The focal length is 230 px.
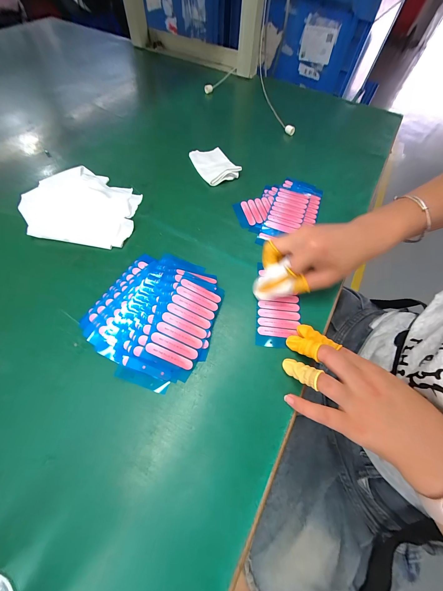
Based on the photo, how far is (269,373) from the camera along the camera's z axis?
247 mm

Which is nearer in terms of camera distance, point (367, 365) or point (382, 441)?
point (382, 441)

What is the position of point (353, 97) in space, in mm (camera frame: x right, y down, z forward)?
(616, -922, 1054)

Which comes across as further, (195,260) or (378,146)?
(378,146)

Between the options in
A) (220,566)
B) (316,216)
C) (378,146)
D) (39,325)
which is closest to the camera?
(220,566)

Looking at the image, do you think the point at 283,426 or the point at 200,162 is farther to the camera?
the point at 200,162

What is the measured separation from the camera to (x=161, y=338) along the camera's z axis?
0.24 meters

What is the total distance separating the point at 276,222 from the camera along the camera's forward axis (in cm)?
34.8

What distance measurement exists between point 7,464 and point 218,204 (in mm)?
390

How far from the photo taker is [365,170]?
44.0 cm

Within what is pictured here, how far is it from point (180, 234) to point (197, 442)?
0.26 meters

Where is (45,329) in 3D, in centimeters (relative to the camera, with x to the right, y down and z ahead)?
(-20.0, 3.8, 25.7)

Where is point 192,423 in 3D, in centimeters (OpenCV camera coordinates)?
(-2.9, 12.5, 22.2)

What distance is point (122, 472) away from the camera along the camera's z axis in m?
0.20

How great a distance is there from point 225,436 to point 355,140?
2.038 ft

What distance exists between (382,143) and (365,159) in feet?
0.23

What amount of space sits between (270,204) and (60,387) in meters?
0.37

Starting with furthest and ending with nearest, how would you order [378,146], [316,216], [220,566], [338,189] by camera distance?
1. [378,146]
2. [338,189]
3. [316,216]
4. [220,566]

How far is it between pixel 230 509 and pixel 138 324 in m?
0.19

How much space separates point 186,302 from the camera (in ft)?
0.84

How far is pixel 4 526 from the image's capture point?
178 mm

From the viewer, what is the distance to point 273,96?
1.758ft

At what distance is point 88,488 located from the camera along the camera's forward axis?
7.60 inches
